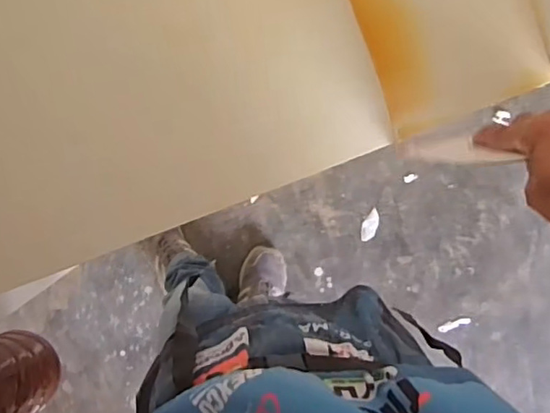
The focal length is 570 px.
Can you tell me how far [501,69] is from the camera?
0.55 metres

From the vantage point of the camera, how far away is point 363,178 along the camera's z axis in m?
1.41

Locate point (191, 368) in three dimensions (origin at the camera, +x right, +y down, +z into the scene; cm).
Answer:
(-8.1, 15.5, 52.3)

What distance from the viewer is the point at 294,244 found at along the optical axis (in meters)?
1.40

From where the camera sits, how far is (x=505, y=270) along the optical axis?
4.761 ft

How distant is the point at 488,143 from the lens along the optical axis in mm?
469

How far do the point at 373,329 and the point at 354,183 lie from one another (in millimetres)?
849

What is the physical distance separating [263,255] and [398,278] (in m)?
0.34

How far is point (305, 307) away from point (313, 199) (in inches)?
30.48

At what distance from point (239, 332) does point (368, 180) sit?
2.969 feet

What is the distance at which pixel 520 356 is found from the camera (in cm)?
147.4

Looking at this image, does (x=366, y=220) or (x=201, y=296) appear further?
(x=366, y=220)

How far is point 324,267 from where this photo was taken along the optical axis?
4.697 feet

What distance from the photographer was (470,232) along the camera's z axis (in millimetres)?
1425

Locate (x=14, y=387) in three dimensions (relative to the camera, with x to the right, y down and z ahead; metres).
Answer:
(-0.204, 0.142, 0.410)

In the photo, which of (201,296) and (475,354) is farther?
(475,354)

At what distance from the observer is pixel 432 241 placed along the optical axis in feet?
4.71

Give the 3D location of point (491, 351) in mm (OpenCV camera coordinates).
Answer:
(525, 364, 1470)

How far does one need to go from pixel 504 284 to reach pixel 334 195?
0.47 m

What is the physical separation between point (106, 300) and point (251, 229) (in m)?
0.40
